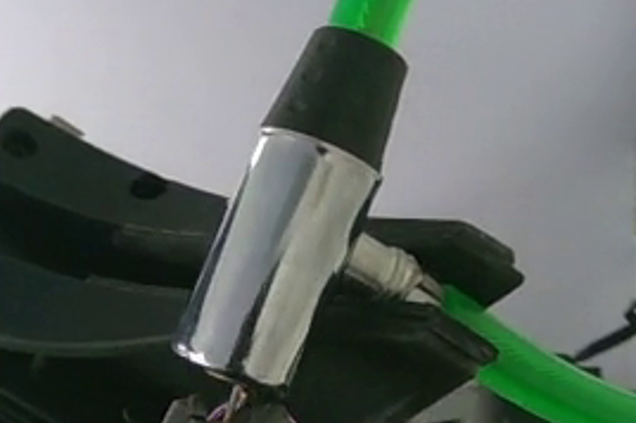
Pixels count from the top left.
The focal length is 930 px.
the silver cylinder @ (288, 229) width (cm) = 2
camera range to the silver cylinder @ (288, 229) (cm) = 14
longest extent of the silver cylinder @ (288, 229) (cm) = 4
